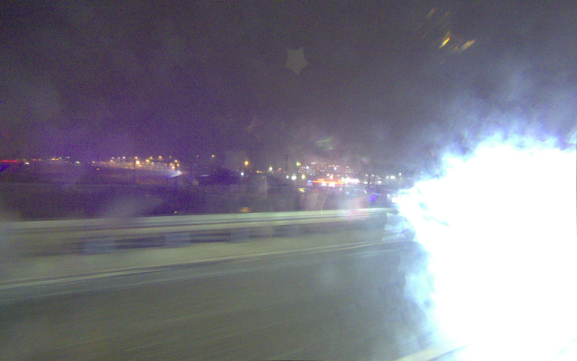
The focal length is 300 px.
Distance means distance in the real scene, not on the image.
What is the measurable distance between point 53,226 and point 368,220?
7538mm

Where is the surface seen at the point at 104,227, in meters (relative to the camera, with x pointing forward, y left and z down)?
(5.12, 3.22, 0.75)

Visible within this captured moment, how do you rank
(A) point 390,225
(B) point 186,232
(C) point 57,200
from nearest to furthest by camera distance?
(B) point 186,232, (C) point 57,200, (A) point 390,225

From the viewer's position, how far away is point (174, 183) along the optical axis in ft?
27.6

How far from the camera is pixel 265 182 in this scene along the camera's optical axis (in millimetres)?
9903

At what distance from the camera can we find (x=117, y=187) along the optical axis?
7.77 meters

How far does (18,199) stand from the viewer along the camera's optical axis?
369 centimetres

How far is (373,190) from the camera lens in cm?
1251

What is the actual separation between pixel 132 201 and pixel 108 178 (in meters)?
0.81

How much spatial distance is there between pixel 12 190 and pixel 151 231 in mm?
2831

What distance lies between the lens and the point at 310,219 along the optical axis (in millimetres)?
7197

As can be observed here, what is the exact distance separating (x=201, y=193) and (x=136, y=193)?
1.72m

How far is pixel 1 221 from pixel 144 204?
17.7 ft

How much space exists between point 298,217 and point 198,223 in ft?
7.59

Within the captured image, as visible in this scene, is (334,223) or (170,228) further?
(334,223)

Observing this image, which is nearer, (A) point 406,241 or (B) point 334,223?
(A) point 406,241

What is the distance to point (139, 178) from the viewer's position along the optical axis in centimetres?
798

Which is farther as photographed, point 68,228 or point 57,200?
point 57,200

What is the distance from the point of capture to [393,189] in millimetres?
13261

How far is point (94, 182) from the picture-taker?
24.7 ft

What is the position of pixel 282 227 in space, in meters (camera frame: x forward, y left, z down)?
(7.29, 0.19, 1.06)

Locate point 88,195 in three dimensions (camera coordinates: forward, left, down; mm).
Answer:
(7566, 5162, 312)

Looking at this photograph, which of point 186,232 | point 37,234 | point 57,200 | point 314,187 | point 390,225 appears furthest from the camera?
point 314,187
